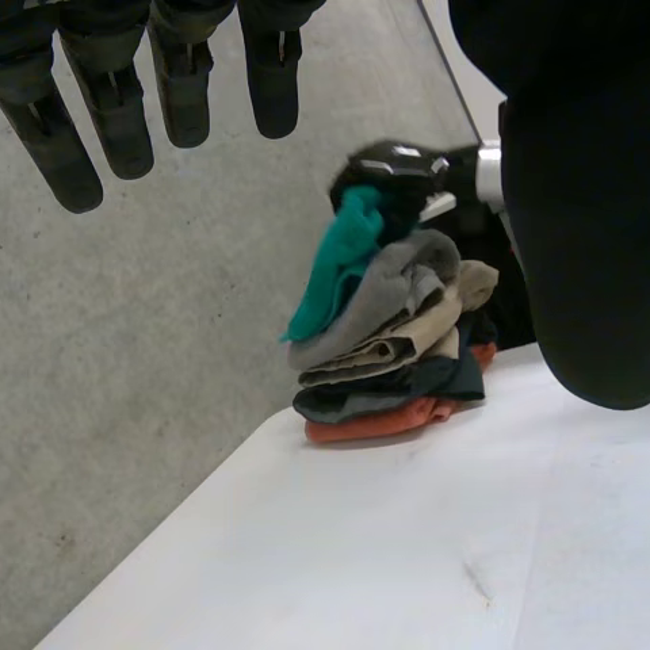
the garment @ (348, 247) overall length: 19.6 centimetres
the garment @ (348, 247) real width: 5.1 centimetres
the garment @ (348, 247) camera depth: 55.5 centimetres
